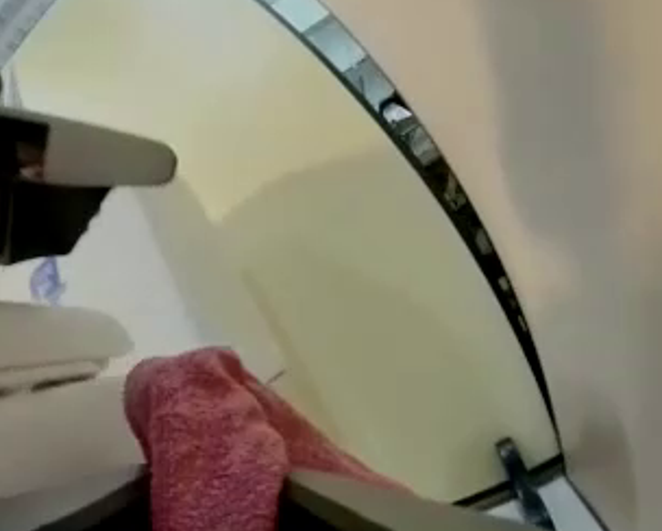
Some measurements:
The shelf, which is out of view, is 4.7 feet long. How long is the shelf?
The shelf is 4.7 feet long.

From where this photo was taken, how far away is point (x=373, y=210), in centimetres? Roughly is fine. Number only.
42

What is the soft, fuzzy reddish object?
A cloth or towel

Compare the depth of point (x=197, y=129) and point (x=406, y=366). Which is farther?
point (x=197, y=129)

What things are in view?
A reddish cloth, pale gripper parts, a curved strip of shiny tiles, a small dark fitting and smooth pale surfaces.

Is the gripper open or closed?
It looks open

How far away from the viewer does point (x=504, y=508) sit, in centimetres? Roughly is fine. Number only.
36

Which is the closer of the two, point (x=332, y=238) or the red cloth @ (x=205, y=505)?
red cloth @ (x=205, y=505)

